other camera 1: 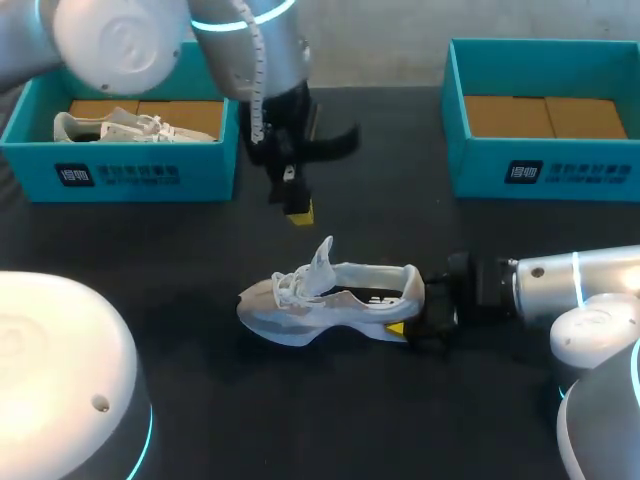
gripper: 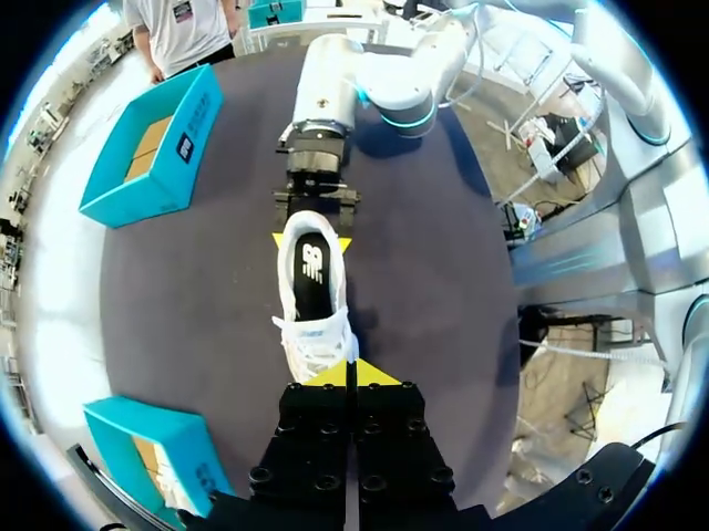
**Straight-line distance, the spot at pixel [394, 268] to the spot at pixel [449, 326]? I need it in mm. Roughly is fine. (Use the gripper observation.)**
144 millimetres

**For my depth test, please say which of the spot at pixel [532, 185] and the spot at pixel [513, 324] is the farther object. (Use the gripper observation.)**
the spot at pixel [532, 185]

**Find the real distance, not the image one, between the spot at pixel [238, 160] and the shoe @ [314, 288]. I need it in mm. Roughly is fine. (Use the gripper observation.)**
320 millimetres

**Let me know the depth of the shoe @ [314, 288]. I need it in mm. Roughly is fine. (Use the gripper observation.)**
343 millimetres

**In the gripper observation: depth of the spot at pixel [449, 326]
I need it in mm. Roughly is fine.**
381 millimetres

